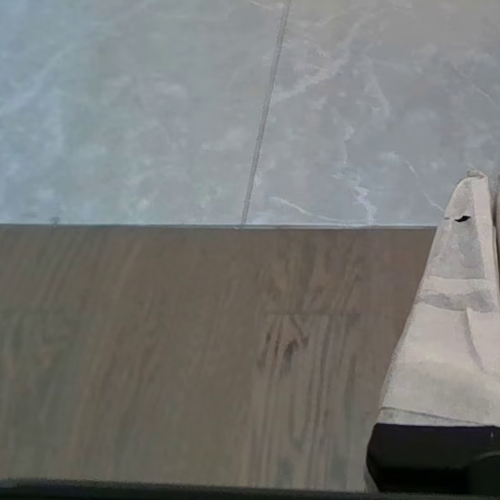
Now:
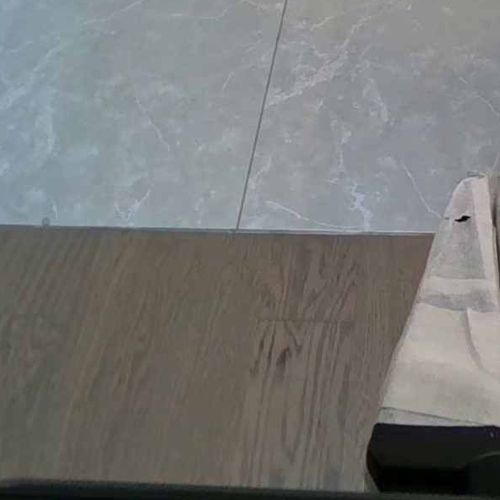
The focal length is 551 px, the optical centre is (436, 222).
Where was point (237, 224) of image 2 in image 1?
[243, 220]
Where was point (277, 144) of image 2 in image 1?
[281, 141]
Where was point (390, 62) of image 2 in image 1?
[392, 59]
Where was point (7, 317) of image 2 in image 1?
[19, 314]
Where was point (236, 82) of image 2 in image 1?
[240, 81]
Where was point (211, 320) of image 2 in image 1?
[219, 314]
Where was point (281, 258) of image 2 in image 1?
[287, 252]
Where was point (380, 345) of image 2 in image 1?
[385, 337]
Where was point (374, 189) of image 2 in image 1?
[377, 184]
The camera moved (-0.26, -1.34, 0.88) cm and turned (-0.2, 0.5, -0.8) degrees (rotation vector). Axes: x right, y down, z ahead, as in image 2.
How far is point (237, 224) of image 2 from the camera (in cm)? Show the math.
In image 1: (243, 220)
Lens distortion: small
Corrected for the turn = (243, 220) rotated by (0.2, -0.5, 0.8) degrees = (238, 215)
Shift in y = 215 - 224 = -9 px, too small to triangulate
Depth by eye ≈ 80.0 cm
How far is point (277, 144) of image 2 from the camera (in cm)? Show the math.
In image 1: (281, 141)
Lens distortion: small
Corrected for the turn = (281, 141) rotated by (0.2, -0.5, 0.8) degrees = (277, 137)
Shift in y = 137 - 144 = -7 px, too small to triangulate
Depth by eye ≈ 86.5 cm
